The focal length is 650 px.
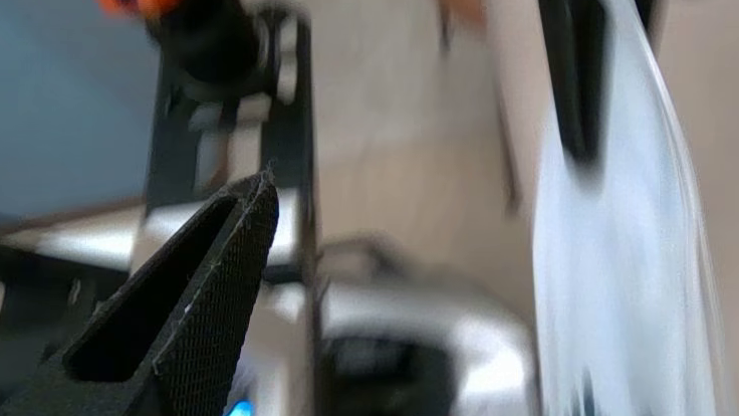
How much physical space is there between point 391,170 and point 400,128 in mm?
96

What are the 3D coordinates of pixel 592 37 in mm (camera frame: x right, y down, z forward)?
(66, -51, 184)

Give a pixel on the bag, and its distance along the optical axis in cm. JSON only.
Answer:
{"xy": [628, 309], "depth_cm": 16.3}

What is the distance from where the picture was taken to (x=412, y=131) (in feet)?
4.328

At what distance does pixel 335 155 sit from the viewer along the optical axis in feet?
4.469

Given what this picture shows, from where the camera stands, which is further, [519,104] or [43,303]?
[519,104]

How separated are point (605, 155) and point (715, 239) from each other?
0.169m

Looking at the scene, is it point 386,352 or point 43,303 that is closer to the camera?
point 43,303

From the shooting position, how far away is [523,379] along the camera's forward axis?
2.655 feet

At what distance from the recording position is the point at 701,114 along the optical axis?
33.4 cm

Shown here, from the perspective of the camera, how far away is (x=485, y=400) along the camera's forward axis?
2.655 ft

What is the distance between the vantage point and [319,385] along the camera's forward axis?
548mm

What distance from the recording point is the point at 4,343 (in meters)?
0.301

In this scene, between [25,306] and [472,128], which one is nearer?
[25,306]

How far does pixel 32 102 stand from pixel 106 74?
0.133 meters

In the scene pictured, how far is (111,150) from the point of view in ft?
4.096

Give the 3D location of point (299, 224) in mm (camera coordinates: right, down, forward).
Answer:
(-56, 14, 575)

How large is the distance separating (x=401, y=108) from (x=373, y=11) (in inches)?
10.97
